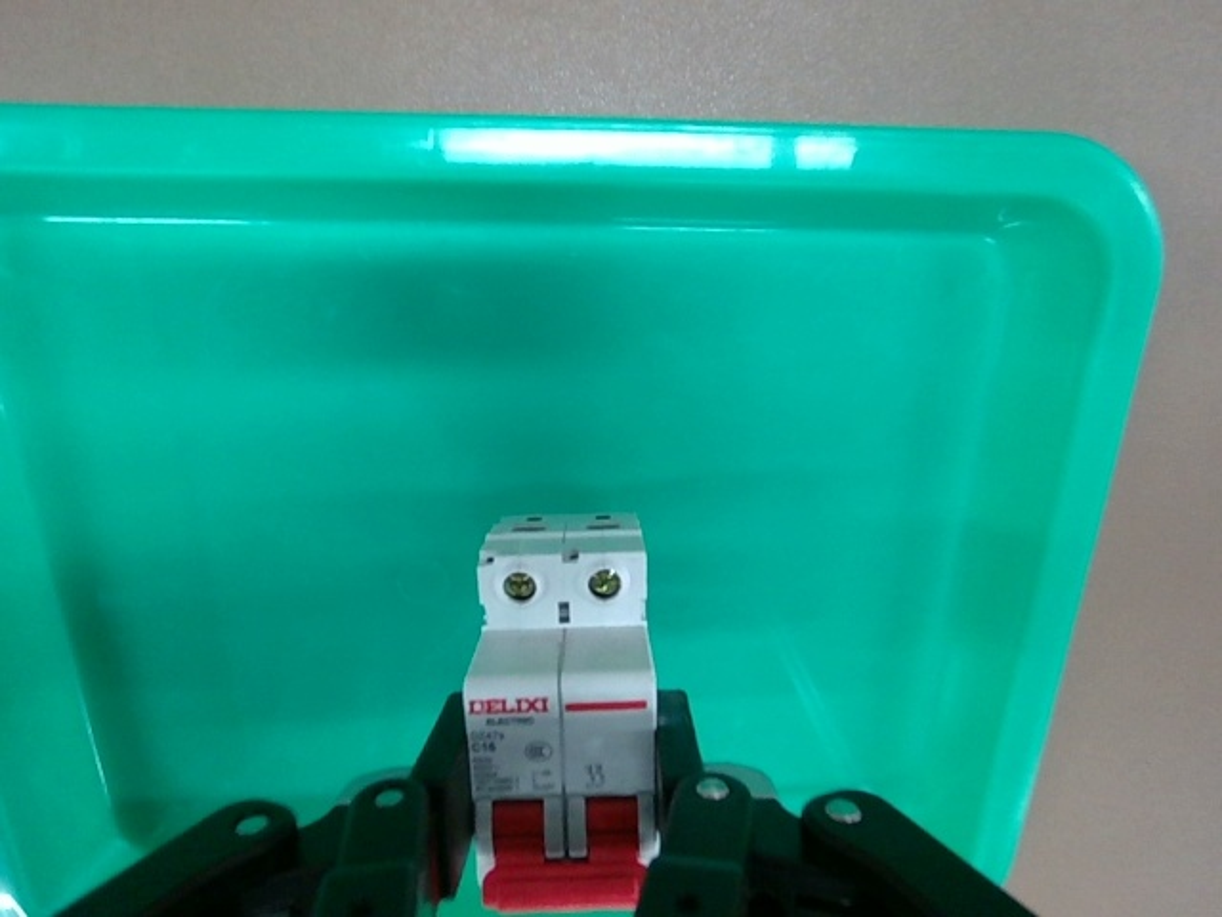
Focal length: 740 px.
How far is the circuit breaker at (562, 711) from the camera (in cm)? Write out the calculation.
Actual size ≈ 3.5 cm
Edge pixels: (466, 714), (655, 710)
Size in the image = √((655 − 466)² + (714 − 710)²) = 189 px
Depth = focal length × actual size / size in the image = 740 × 3.5 / 189 = 13.7 cm
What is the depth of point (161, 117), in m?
0.154
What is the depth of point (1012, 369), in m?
0.210
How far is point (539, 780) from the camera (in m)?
0.138
